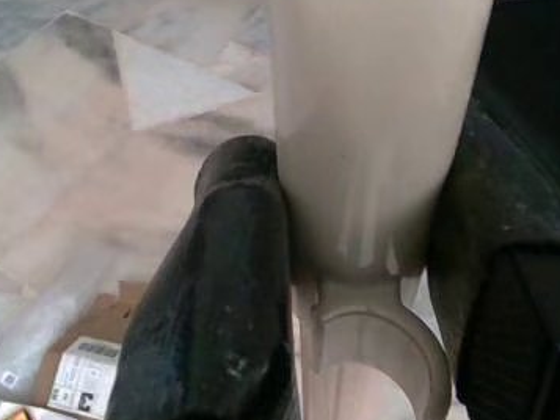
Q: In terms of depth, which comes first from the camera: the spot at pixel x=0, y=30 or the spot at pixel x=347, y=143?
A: The spot at pixel x=347, y=143
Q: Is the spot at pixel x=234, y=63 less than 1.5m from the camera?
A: Yep
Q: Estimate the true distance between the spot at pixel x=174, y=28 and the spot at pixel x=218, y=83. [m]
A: 0.167m
